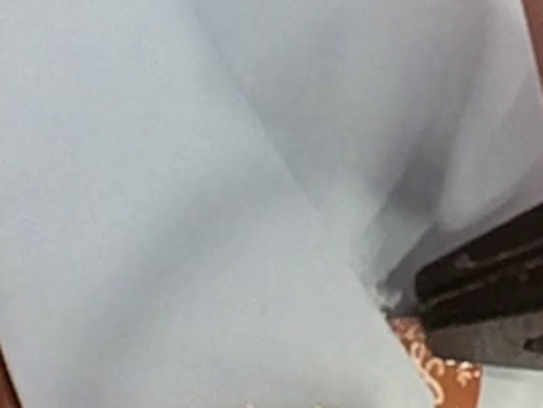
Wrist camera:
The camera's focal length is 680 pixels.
Q1. The round brown seal sticker at (x=449, y=398) is how far from the point at (x=424, y=237)?
[A] 2.8cm
[B] 1.7cm
A1. [A]

Q2. Work out how far the round brown seal sticker at (x=449, y=398) is from the camera's viewpoint.
[A] 11.1cm
[B] 5.1cm
A2. [A]

Q3. At what distance from the camera does the point at (x=515, y=269) appear?
[A] 4.1cm
[B] 8.8cm
A3. [B]

Q4. Quick one: the point at (x=443, y=130) or the point at (x=71, y=390), which is farther out from the camera?
[A] the point at (x=443, y=130)
[B] the point at (x=71, y=390)
A4. [A]

Q5. What is the depth value of the point at (x=426, y=93)?
[A] 5.8cm
[B] 11.2cm
[C] 3.0cm
A5. [B]

Q6. Depth estimate for the point at (x=519, y=13), please.
[A] 12.9cm
[B] 61.9cm
[C] 135.7cm
[D] 28.3cm
A6. [A]

Q7. Can you tell if the point at (x=424, y=237) is more than 20cm away from the camera?
[A] Yes
[B] No
A7. [B]

Q8. Please report the distance between the lens and the point at (x=445, y=386).
[A] 11.0cm
[B] 6.4cm
A8. [A]

